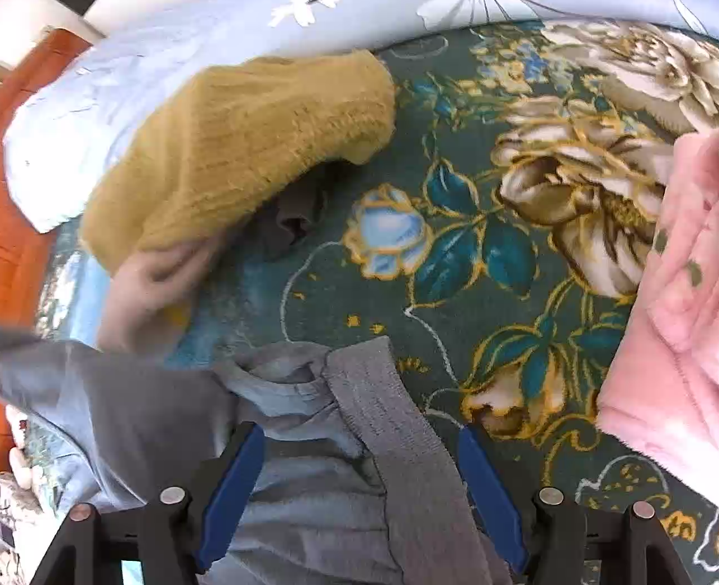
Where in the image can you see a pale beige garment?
[151,287]

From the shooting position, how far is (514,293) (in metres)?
0.200

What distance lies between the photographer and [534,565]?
0.156ft

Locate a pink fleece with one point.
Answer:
[709,304]

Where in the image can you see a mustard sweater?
(240,148)

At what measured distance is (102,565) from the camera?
4.2cm

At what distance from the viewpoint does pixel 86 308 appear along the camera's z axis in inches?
19.12

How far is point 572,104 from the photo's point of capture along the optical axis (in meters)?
0.227

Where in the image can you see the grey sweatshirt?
(330, 477)

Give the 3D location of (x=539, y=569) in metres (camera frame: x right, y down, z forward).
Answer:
(0.036, 0.052, 0.043)

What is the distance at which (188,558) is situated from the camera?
48mm

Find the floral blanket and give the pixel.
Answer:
(463, 253)

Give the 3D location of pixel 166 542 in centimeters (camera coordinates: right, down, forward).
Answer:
(-4.0, 5.1, 4.9)

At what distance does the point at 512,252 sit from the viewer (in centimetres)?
20.8

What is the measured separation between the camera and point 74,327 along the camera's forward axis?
0.494 m
